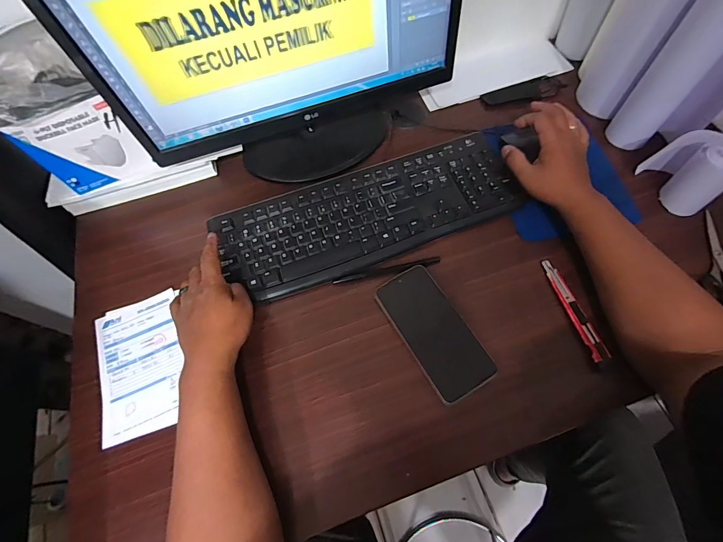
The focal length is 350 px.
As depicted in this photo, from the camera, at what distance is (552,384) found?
0.406 meters

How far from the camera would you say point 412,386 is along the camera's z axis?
414mm

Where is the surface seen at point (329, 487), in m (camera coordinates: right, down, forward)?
(-0.033, 0.233, 0.386)

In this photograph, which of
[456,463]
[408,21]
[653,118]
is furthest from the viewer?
[653,118]

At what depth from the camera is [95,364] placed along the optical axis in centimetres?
45.7

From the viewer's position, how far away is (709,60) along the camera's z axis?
1.370 feet

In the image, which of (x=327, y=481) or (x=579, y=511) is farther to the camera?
(x=579, y=511)

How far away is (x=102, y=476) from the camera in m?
0.400

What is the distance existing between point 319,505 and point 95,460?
0.257 metres

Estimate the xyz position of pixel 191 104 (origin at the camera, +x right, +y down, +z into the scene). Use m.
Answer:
(-0.210, -0.207, 0.439)

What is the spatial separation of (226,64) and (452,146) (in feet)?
1.082

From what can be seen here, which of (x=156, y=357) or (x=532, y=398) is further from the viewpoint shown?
(x=156, y=357)

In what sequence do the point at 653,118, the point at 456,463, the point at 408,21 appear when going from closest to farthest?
the point at 456,463 → the point at 408,21 → the point at 653,118

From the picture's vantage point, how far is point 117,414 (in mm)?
431

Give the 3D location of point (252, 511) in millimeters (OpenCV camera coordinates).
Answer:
(-100, 221, 332)

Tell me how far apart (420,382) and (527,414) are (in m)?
0.121

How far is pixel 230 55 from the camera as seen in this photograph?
0.405 metres

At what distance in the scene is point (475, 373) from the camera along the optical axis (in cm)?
40.4

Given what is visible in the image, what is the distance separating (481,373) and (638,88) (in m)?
0.471

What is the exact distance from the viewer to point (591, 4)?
556 millimetres

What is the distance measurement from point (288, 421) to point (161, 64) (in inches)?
16.72

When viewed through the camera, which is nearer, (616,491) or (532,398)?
(532,398)

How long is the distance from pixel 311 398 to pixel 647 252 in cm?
42.1
